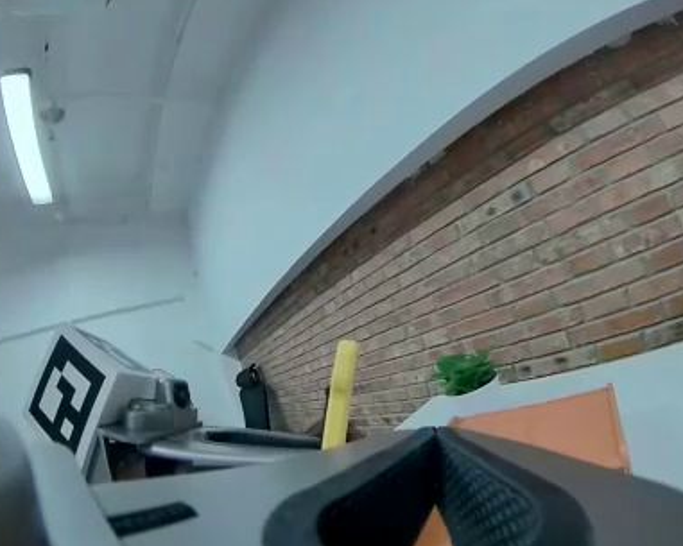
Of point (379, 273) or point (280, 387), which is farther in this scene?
point (280, 387)

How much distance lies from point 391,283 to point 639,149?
0.891m

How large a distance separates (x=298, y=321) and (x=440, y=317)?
3.392ft

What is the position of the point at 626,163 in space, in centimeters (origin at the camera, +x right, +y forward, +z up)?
(61.9, 37.6, 28.1)

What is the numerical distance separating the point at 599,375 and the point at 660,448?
0.267m

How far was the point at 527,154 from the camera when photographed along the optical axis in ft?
1.883

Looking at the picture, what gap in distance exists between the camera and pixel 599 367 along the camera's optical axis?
36.5 centimetres

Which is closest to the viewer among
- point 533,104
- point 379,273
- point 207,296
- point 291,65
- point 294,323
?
point 533,104

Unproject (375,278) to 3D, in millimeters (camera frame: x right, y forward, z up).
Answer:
(134, 1098, -21)

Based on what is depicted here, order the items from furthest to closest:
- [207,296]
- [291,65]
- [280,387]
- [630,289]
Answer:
[207,296], [280,387], [291,65], [630,289]

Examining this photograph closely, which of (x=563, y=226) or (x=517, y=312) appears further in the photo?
(x=517, y=312)

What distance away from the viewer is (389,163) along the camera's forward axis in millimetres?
798

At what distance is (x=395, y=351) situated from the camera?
105.9 cm

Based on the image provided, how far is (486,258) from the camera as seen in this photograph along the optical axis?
0.704 meters

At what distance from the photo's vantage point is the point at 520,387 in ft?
1.650

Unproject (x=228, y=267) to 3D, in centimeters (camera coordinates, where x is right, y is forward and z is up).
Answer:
(-90.7, 225.4, 4.9)

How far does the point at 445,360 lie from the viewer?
0.498m

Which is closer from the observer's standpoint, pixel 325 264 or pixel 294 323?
pixel 325 264

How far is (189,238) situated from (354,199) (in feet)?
10.708

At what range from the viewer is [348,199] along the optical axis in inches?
38.05

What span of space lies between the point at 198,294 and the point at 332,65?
304.2cm

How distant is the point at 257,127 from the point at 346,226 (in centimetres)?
96.7

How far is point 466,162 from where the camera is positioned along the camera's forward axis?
722 millimetres
